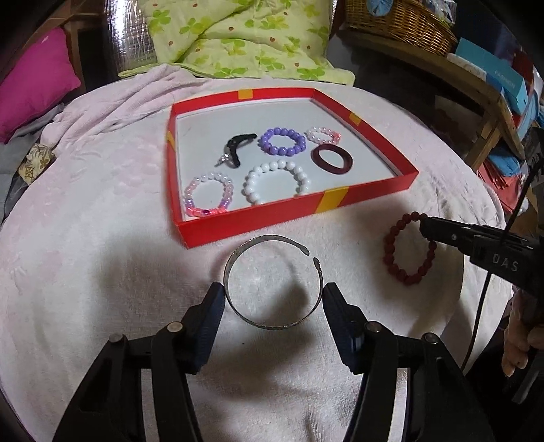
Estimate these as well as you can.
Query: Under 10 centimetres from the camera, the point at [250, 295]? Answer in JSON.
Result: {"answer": false}
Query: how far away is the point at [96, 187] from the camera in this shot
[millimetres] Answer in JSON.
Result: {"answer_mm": 188}
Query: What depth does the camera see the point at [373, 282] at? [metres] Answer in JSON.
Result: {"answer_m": 0.151}
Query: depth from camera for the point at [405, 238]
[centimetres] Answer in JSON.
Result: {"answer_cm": 17.6}
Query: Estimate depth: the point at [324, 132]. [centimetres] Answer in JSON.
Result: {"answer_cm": 26.4}
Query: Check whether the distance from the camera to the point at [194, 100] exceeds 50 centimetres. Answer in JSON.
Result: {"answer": false}
